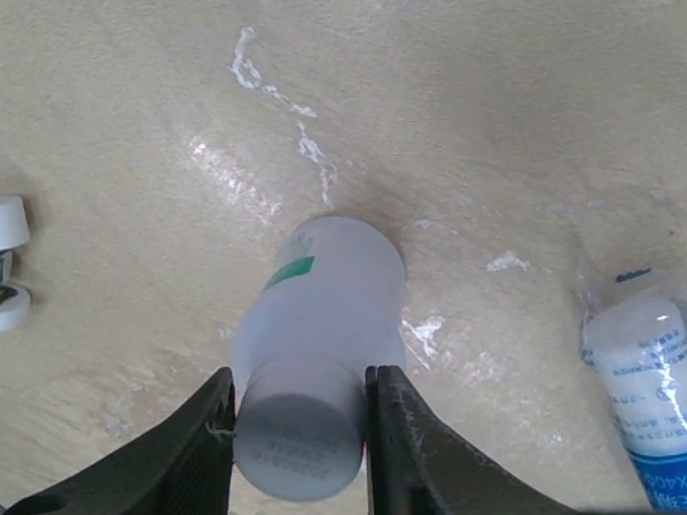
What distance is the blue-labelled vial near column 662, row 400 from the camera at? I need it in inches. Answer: 7.5 inches or so.
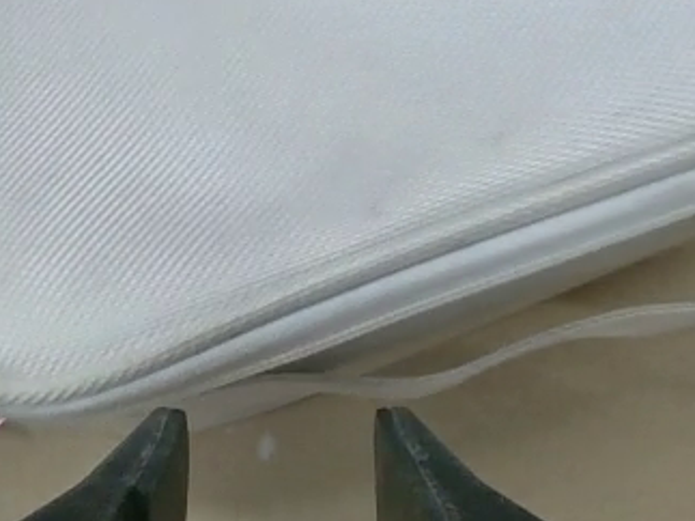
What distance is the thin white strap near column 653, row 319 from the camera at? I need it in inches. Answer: 9.9 inches or so.
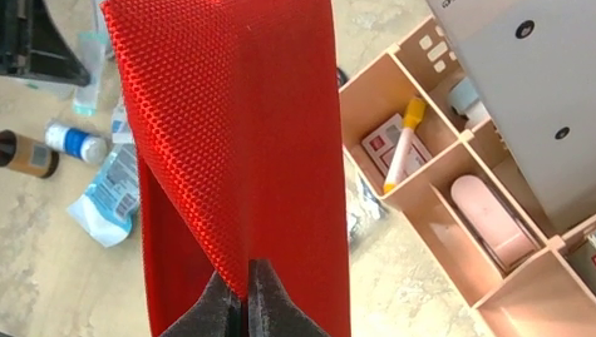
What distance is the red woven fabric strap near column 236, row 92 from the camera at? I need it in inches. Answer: 4.5 inches or so.
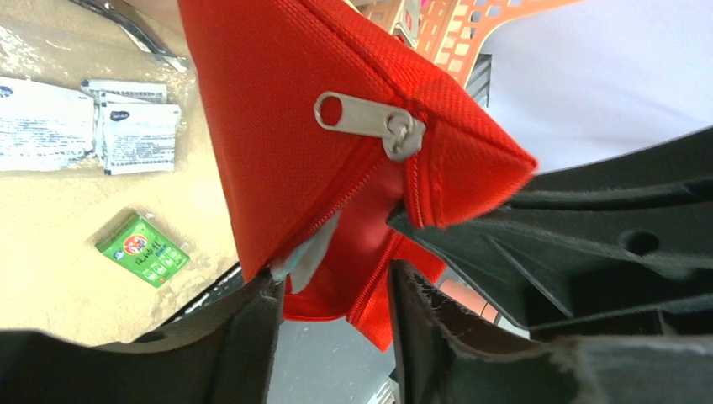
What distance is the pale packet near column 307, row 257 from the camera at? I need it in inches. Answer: 5.3 inches or so.
